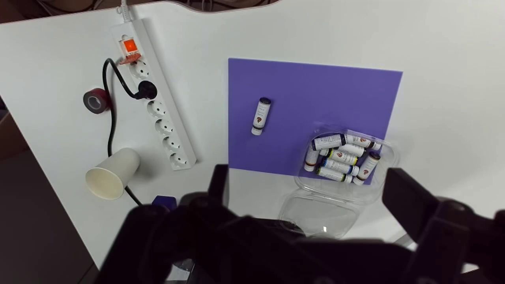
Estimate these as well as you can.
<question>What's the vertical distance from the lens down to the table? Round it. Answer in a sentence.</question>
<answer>The lens's height over the table is 56 centimeters.</answer>
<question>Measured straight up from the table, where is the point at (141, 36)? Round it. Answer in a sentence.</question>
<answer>Relative to the table, the height of the point at (141, 36) is 2 centimeters.</answer>
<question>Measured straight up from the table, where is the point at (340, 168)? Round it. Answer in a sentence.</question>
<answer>Measured up from the table, the point at (340, 168) is at 3 centimeters.</answer>
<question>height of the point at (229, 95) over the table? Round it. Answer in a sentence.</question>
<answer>Measured up from the table, the point at (229, 95) is at 0 centimeters.</answer>
